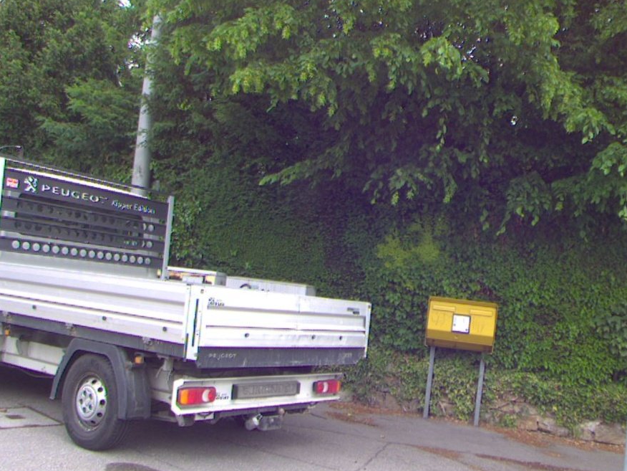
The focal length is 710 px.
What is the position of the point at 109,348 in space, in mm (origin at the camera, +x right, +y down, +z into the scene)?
(-1511, 825, 5444)

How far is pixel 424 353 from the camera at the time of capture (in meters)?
8.93

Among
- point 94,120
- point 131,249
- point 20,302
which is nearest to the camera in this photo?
point 20,302

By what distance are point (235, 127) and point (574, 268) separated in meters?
4.59

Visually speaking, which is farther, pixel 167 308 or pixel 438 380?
pixel 438 380

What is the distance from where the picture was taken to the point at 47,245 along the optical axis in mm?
7170

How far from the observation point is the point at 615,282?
27.8 ft

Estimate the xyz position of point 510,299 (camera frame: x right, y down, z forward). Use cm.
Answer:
(249, 77, 866)

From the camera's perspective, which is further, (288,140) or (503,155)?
(288,140)

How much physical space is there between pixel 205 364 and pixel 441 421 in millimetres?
4597

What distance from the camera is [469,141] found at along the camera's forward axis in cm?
819

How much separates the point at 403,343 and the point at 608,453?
281cm

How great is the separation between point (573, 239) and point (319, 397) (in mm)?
4172

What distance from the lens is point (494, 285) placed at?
28.5 feet

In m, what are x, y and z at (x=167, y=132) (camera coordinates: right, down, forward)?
(-1.98, -1.36, 10.23)

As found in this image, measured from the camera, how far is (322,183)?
30.0ft

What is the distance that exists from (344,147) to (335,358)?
8.67 feet

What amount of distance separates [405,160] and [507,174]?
134 cm

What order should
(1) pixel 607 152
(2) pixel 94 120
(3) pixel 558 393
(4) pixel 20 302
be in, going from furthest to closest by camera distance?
1. (2) pixel 94 120
2. (3) pixel 558 393
3. (1) pixel 607 152
4. (4) pixel 20 302

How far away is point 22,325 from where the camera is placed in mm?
6260

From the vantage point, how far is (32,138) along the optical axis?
38.5 ft

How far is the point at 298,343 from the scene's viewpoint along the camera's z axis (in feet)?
18.5

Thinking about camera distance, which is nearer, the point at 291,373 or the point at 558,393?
the point at 291,373
